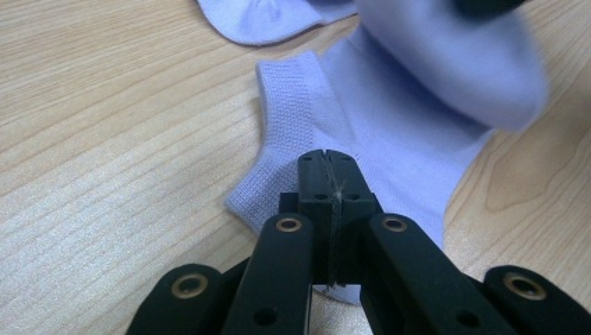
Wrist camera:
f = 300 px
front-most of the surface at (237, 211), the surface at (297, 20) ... The surface at (237, 211)
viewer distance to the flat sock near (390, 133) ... 116 mm
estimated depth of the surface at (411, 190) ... 104 mm
